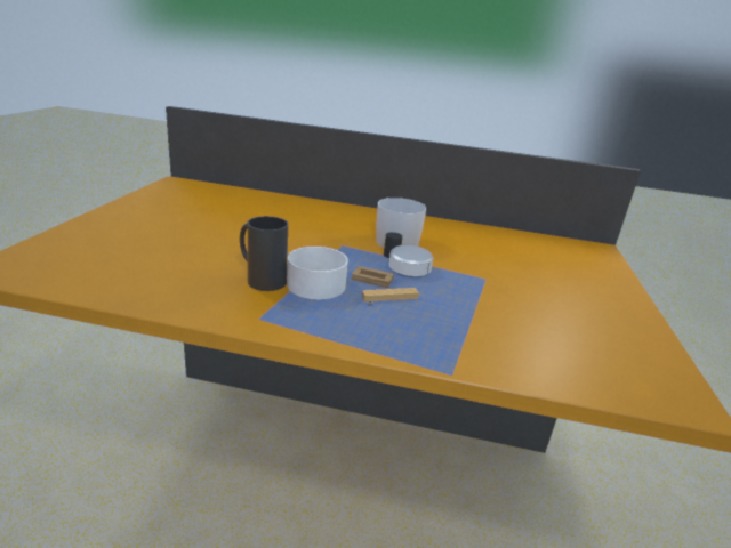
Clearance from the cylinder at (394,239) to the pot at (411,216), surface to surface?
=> 9 millimeters.
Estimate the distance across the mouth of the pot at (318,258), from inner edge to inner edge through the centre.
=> 101 millimeters.
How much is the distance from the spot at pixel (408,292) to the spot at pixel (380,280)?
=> 62 millimeters.
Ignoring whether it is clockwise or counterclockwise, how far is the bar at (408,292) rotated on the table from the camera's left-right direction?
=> 16 degrees.
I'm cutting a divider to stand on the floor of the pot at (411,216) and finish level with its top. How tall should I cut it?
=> 84 millimeters.
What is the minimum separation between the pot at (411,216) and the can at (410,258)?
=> 43 millimeters.
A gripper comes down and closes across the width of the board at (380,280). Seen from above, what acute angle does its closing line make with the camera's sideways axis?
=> 75 degrees.
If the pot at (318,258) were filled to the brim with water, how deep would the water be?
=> 51 millimeters.
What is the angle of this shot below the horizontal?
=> 26 degrees.
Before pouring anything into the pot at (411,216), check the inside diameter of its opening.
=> 103 millimeters.
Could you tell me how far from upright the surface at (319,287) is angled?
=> 0 degrees.
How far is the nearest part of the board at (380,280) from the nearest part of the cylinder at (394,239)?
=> 90 millimeters.
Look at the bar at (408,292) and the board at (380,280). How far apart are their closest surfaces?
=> 25 millimeters.
